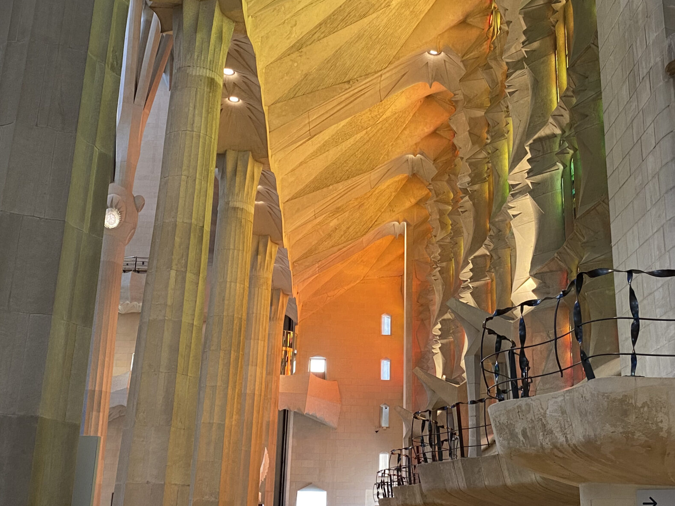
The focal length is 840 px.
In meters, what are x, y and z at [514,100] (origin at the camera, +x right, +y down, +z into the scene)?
(3.67, -3.15, 17.09)

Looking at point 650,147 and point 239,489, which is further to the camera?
point 239,489

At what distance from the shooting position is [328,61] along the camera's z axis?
67.2 ft

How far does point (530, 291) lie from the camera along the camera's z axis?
50.7 feet

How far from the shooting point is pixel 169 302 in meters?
14.8

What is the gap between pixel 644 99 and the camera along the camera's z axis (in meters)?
9.81

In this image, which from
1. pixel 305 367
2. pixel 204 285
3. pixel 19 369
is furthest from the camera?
pixel 305 367

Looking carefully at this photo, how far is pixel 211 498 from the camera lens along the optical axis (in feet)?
67.1

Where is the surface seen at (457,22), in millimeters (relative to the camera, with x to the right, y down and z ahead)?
(3325, -6343, 22930)

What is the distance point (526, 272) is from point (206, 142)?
652 centimetres

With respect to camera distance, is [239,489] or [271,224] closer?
[239,489]

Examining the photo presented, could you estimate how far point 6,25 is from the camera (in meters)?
7.03

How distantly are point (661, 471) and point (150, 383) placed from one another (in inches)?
372

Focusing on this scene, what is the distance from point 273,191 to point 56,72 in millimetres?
20448

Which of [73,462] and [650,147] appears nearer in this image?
[73,462]

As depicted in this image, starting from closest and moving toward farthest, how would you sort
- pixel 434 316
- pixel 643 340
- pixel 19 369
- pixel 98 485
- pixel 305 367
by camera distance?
pixel 19 369 < pixel 643 340 < pixel 98 485 < pixel 434 316 < pixel 305 367

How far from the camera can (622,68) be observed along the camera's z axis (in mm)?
10704

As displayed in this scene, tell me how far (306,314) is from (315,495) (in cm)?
798

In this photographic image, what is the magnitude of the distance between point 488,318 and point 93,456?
365cm

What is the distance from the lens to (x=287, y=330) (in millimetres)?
38129

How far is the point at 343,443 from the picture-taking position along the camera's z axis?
1414 inches

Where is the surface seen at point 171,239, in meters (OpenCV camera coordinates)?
(-2.95, -0.24, 15.10)

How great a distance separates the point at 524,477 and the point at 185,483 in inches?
240
